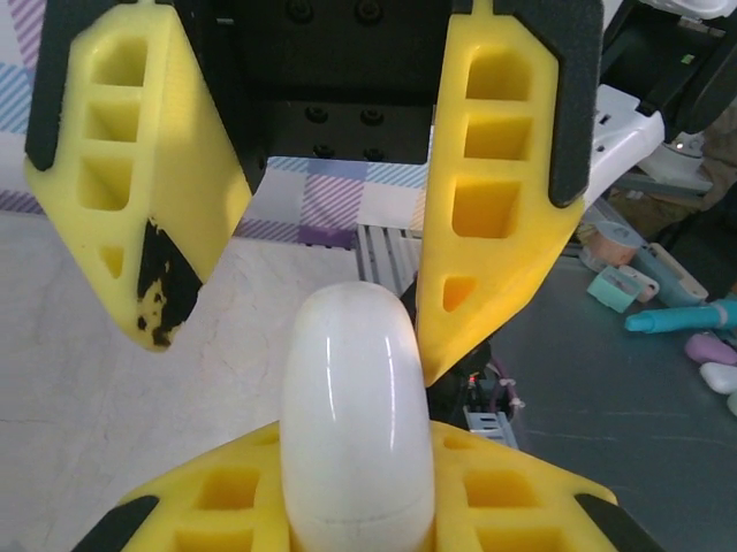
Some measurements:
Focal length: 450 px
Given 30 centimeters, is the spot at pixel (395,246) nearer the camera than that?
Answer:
No
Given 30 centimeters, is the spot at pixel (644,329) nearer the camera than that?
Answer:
No
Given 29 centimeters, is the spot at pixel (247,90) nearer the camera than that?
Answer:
Yes
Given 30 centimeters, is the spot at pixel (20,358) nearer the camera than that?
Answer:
No
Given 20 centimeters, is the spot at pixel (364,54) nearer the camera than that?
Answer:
Yes
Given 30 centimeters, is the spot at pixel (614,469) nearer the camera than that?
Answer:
No
